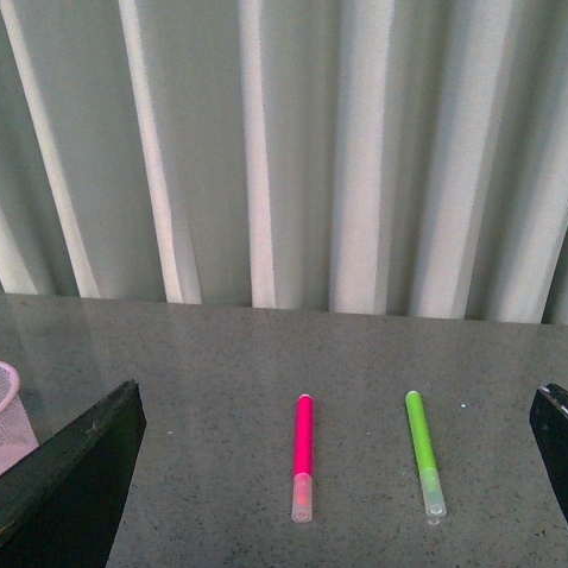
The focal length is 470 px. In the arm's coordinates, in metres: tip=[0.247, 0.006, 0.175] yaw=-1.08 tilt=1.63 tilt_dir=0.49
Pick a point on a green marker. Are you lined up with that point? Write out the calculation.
Green marker: at (421, 434)
Spot straight below the gripper: below the picture
Offset right in the picture ≈ 0.105 m
Offset up in the picture ≈ 0.251 m
Picture right, in the arm's axes = (cos(yaw), sin(yaw)) = (cos(-1.08), sin(-1.08)) = (0.471, -0.882)
Picture up, in the arm's axes = (-sin(yaw), cos(yaw)) = (0.882, 0.471)
Move = offset right × picture right + offset up × picture up = 0.105 × (0.471, -0.882) + 0.251 × (0.882, 0.471) = (0.271, 0.026) m
Target = tip + move = (0.247, 0.006) + (0.271, 0.026) = (0.518, 0.032) m
Distance to move = √(0.271² + 0.026²) = 0.272 m
Lined up (within 0.02 m)? 0.272 ≥ 0.02, so no
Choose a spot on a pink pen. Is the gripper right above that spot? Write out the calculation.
Pink pen: at (304, 422)
Spot straight below the gripper: below the picture
Offset right in the picture ≈ -0.003 m
Offset up in the picture ≈ 0.267 m
Picture right, in the arm's axes = (cos(yaw), sin(yaw)) = (cos(-1.08), sin(-1.08)) = (0.471, -0.882)
Picture up, in the arm's axes = (-sin(yaw), cos(yaw)) = (0.882, 0.471)
Move = offset right × picture right + offset up × picture up = -0.003 × (0.471, -0.882) + 0.267 × (0.882, 0.471) = (0.234, 0.128) m
Target = tip + move = (0.247, 0.006) + (0.234, 0.128) = (0.481, 0.134) m
Distance to move = √(0.234² + 0.128²) = 0.267 m
Lined up (within 0.02 m)? 0.267 ≥ 0.02, so no
